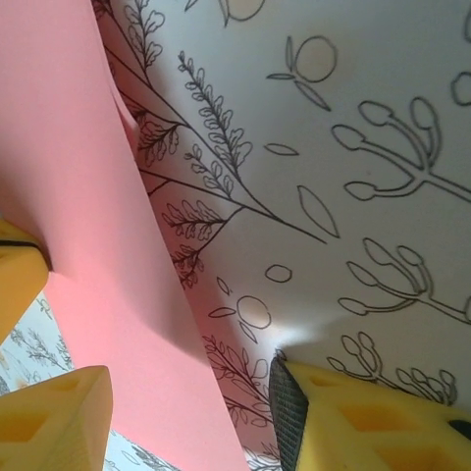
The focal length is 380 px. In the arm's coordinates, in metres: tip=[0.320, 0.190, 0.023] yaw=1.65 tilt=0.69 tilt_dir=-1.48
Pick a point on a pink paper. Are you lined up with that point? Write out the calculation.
Pink paper: pixel (13, 69)
Where the gripper would land if lowered vertically: (224, 351)
Gap right in the image ~ -0.073 m
Gap up in the image ~ 0.069 m
Image right, in the arm's axes = (cos(yaw), sin(yaw)) = (cos(1.65), sin(1.65)) = (-0.079, 0.997)
Image up, in the arm's axes = (-sin(yaw), cos(yaw)) = (-0.997, -0.079)
Move = gap right * image right + gap up * image up = -0.073 * (-0.079, 0.997) + 0.069 * (-0.997, -0.079) = (-0.063, -0.078) m
New position = tip + move = (0.320, 0.190) + (-0.063, -0.078) = (0.257, 0.112) m
Length of the move = sqrt((-0.063)**2 + (-0.078)**2) = 0.100 m
Lined up (within 0.02 m)? 0.100 >= 0.02, so no
